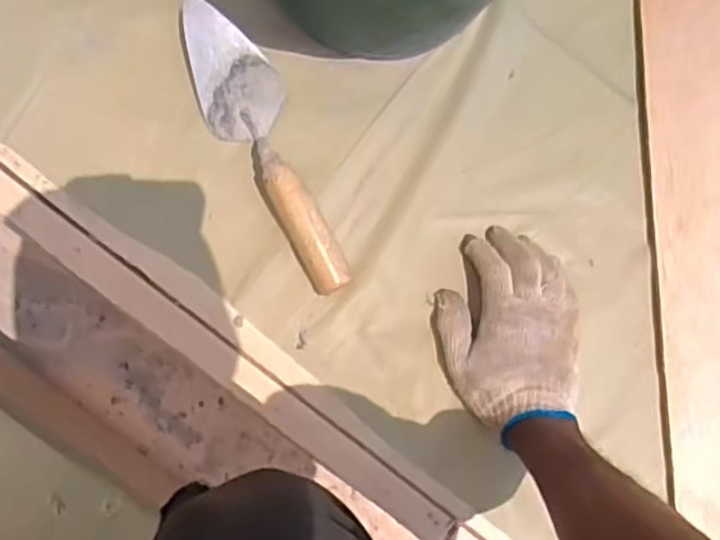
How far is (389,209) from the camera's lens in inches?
26.02

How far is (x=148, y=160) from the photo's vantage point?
2.128 ft

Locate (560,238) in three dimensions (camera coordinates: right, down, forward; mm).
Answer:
(178, -27, 666)

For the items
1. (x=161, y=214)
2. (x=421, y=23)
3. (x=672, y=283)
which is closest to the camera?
(x=421, y=23)

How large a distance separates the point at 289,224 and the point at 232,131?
0.106 metres

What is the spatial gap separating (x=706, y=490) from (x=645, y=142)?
0.307 metres

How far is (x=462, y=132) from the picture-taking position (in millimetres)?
669

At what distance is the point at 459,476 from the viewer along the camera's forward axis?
63.6cm

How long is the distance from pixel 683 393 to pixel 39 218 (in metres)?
0.582

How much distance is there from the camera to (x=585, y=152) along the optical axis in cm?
68.0

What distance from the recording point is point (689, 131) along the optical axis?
2.209 ft

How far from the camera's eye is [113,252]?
25.28 inches

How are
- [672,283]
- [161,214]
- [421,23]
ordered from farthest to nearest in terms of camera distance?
1. [161,214]
2. [672,283]
3. [421,23]

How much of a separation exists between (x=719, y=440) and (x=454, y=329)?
0.250 meters

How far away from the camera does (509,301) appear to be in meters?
0.618

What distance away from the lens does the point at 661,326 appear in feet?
2.148

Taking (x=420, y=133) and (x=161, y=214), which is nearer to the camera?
(x=420, y=133)

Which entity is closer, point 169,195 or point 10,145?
point 10,145

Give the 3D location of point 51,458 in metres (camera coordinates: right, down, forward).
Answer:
(-0.261, 0.160, 0.610)

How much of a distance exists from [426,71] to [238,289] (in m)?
0.253

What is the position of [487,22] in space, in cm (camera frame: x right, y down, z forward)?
(11.2, -21.8, 67.2)

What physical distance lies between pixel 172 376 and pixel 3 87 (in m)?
0.362
